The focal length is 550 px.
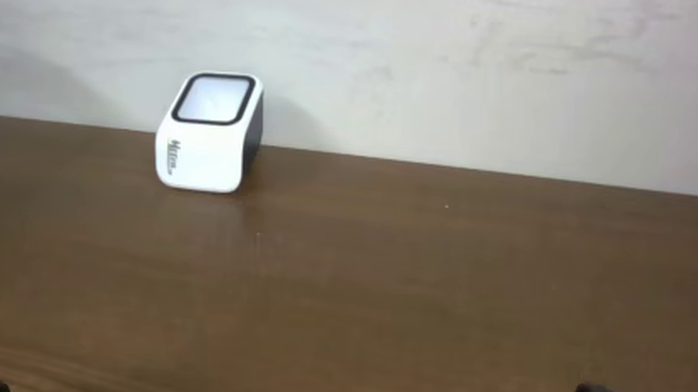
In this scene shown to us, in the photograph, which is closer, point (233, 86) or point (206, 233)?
point (206, 233)

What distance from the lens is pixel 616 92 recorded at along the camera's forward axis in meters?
0.57

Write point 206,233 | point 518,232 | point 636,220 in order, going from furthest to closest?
1. point 636,220
2. point 518,232
3. point 206,233

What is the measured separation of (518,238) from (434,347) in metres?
0.18

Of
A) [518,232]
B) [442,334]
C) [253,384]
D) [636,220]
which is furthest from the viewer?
[636,220]

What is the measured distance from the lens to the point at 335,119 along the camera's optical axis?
62.5cm

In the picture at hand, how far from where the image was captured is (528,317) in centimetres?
40.1

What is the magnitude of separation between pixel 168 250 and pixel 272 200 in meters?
0.13

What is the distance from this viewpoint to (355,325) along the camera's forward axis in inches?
14.78

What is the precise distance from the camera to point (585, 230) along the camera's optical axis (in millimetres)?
522

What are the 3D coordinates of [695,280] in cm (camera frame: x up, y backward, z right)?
(-6.8, -46.2, 27.3)

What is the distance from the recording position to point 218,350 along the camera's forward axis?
0.34 metres

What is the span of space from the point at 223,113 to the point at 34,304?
25.7 cm

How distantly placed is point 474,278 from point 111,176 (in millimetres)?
378

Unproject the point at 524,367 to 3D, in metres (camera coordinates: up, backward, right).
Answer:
(-0.109, -0.354, 0.110)

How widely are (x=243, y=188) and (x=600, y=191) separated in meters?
0.37

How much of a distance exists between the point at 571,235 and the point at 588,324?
0.13 meters

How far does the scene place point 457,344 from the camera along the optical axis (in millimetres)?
368

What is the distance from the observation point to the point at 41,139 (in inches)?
24.80

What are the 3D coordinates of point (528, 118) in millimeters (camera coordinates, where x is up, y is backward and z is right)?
(80, -593, 183)

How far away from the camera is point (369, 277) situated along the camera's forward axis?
0.43 meters

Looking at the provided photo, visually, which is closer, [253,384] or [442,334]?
[253,384]

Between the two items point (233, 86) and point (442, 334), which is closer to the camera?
point (442, 334)
